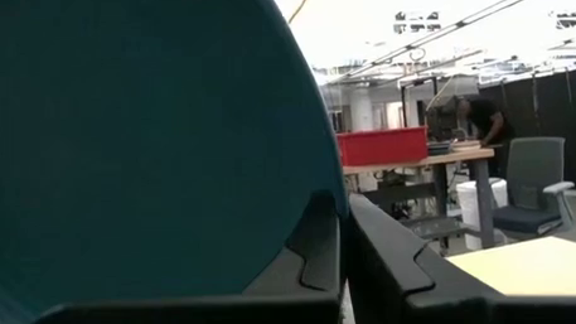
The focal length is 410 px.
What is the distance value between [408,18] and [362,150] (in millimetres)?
2758

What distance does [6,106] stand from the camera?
0.469 feet

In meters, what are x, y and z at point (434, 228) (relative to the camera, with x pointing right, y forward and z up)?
(1.174, 3.233, -0.534)

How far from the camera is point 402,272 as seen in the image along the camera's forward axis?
0.065m

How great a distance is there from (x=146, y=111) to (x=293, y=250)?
0.084m

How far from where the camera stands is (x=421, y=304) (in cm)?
5.6

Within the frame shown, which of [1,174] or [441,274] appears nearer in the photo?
[441,274]

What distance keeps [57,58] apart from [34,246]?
0.226 ft

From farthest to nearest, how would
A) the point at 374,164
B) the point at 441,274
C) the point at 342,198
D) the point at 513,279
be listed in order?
the point at 374,164
the point at 513,279
the point at 342,198
the point at 441,274

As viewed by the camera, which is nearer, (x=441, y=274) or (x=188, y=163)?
(x=441, y=274)

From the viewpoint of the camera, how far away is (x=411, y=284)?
62 millimetres

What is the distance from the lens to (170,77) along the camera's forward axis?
130mm

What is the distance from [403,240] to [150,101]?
3.73 inches

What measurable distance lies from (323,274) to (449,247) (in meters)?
3.751

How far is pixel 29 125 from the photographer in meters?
0.144

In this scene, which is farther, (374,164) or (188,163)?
(374,164)

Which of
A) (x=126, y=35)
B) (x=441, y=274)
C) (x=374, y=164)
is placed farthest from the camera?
(x=374, y=164)

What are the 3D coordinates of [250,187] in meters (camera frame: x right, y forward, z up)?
(-0.012, 0.133, -0.008)

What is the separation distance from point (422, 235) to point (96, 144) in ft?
10.706

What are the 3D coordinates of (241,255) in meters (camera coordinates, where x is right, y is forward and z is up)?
(-0.015, 0.139, -0.031)

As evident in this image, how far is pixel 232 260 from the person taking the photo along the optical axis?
0.459 feet

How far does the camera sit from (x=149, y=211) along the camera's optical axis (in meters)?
0.146

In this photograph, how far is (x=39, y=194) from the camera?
15.0 cm
